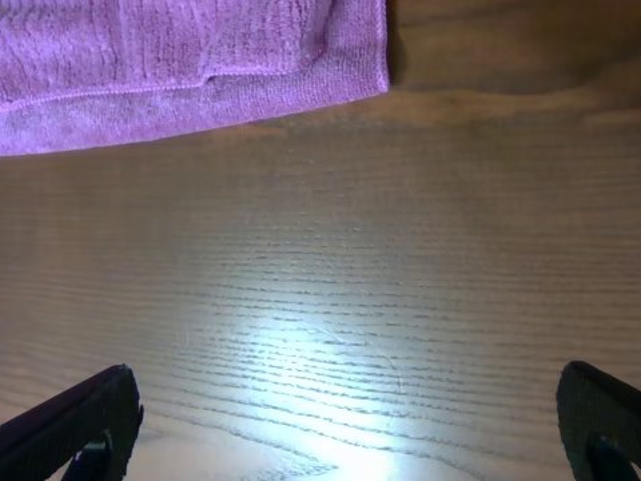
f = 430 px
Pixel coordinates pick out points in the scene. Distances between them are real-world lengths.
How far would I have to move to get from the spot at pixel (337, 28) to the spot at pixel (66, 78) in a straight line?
0.151m.
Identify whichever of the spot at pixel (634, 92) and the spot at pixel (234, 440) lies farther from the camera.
The spot at pixel (234, 440).
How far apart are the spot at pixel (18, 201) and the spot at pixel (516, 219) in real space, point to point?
0.294m.
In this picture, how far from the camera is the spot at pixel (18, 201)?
0.281m.
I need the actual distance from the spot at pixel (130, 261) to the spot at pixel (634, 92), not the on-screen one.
0.270m.
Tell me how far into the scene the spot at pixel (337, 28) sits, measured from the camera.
0.200m.
